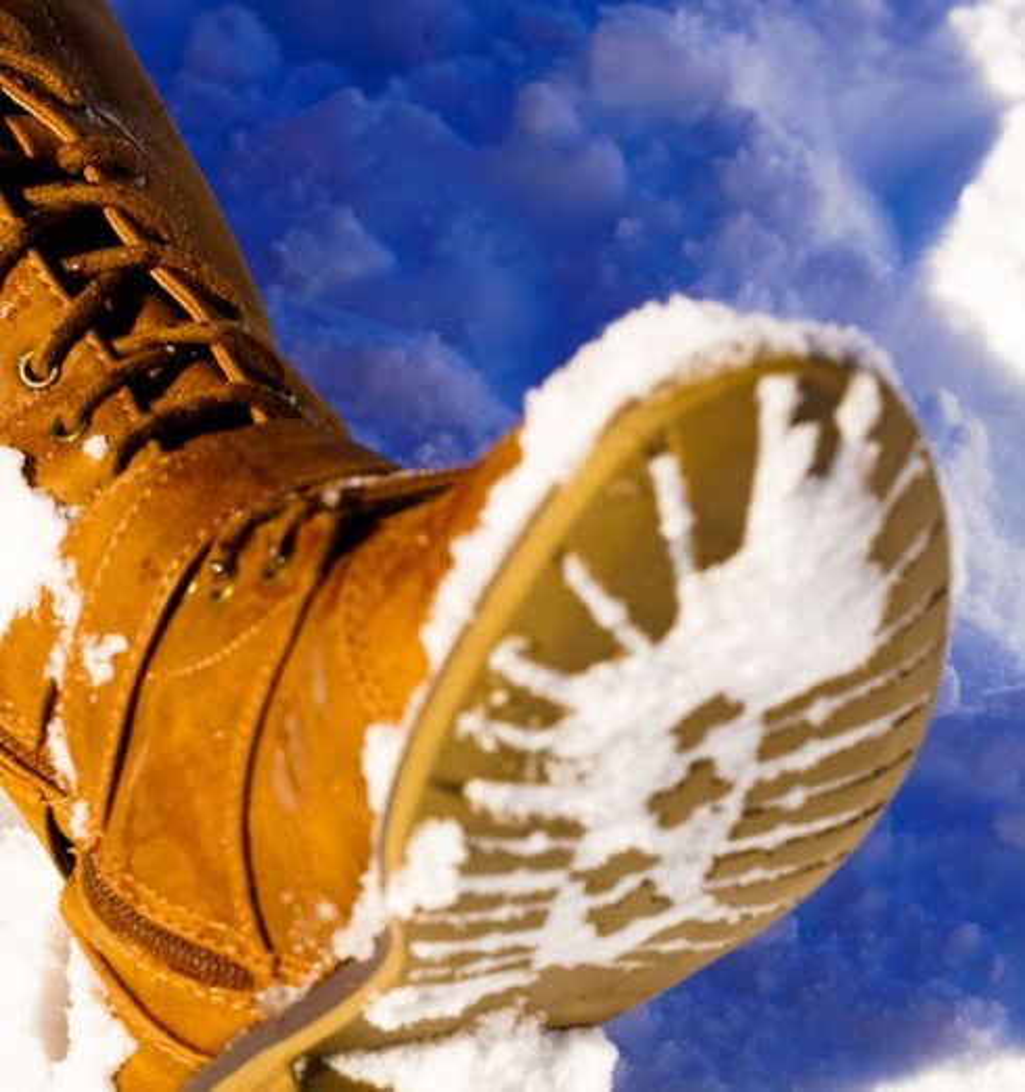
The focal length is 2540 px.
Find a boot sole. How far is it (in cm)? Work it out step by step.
Pixel: (645, 722)
Edge pixels: (350, 1086), (902, 408)
Size in the image = √((902 − 350)² + (1086 − 408)²) = 874 px
Physical size ≈ 15.0 cm
Depth = focal length × physical size / size in the image = 2540 × 15.0 / 874 = 43.6 cm
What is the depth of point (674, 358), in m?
0.402
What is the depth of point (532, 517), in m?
0.412
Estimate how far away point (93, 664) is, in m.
0.524
